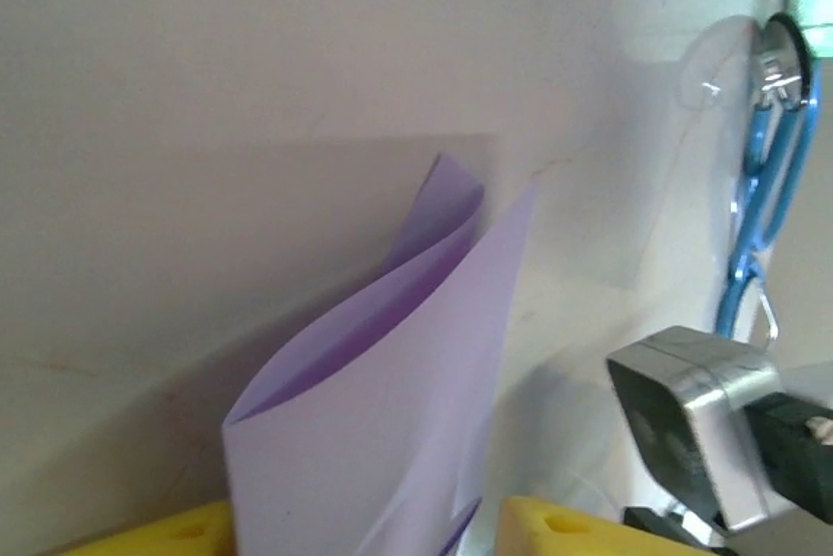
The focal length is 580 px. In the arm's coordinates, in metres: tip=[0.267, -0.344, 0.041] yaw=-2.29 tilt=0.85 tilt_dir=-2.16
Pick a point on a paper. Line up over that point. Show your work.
Paper: pixel (355, 470)
Where the gripper would land: (325, 496)
Gap right in the picture ≈ 0.010 m
Gap up in the picture ≈ -0.001 m
Picture right, in the arm's axes = (cos(yaw), sin(yaw)) = (cos(-2.29), sin(-2.29)) = (-0.659, -0.752)
Picture up, in the arm's axes = (-sin(yaw), cos(yaw)) = (0.752, -0.659)
Move = gap right × picture right + gap up × picture up = 0.010 × (-0.659, -0.752) + (-0.001) × (0.752, -0.659) = (-0.007, -0.007) m
Goal = tip + move = (0.267, -0.344) + (-0.007, -0.007) = (0.260, -0.351) m
Distance to move = √((-0.007)² + (-0.007)²) = 0.010 m
Lined up before the move (within 0.02 m)? 0.010 < 0.02, so yes
